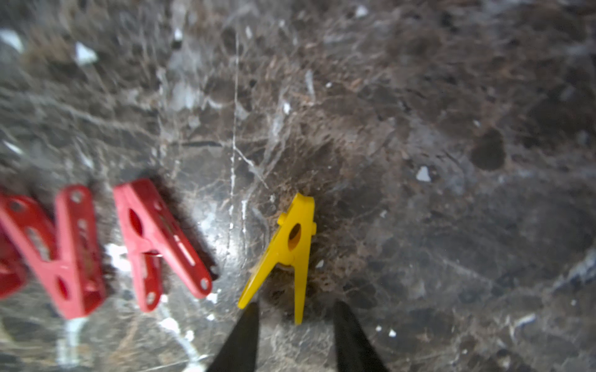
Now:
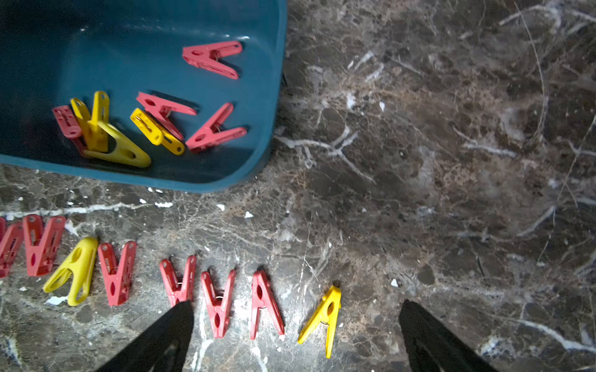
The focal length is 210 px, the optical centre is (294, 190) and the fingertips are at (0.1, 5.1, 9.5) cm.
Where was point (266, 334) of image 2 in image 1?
[182, 296]
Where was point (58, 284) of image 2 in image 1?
out of view
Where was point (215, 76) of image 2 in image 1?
out of view
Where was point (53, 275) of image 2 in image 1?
out of view
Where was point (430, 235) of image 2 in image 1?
[508, 61]
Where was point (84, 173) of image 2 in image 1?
out of view
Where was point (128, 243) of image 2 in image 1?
out of view
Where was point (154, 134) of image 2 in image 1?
out of view
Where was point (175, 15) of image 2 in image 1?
out of view
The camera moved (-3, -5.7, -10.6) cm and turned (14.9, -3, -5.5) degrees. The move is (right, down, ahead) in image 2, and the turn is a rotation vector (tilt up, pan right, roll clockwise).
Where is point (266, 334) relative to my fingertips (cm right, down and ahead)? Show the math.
In image 1: (182, 296)
Lens distortion: small
With the camera's turn undone = (182, 296) rotated by (-14.9, 3, 5.5) degrees = (163, 358)
Parallax in x = 163 - 266 = -103 px
Pixels from centre = 163 - 294 = -131 px
Depth = (focal length * move right - pixels from centre * move ahead) / parallax = (210 * (-3) - (-131) * (-10.6)) / (-103) = (-630 - 1388.6) / (-103) = -2018.6 / (-103) = 19.6 cm
Right of the camera ≈ -2.6 cm
Down from the camera ≈ 12.5 cm
Offset = (right, down, depth) - fingertips = (-2.6, 12.5, 19.6) - (0.1, 5.1, 9.5) = (-2.7, 7.4, 10.1) cm
Between the fingers? no
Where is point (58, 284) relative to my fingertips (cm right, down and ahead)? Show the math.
In image 1: out of view, so can't triangulate
Depth by eye ≈ 20.3 cm
Right of the camera ≈ -23.0 cm
Down from the camera ≈ 8.5 cm
Offset = (right, down, depth) - fingertips = (-23.0, 8.5, 20.3) - (0.1, 5.1, 9.5) = (-23.1, 3.4, 10.8) cm
Between the fingers? no
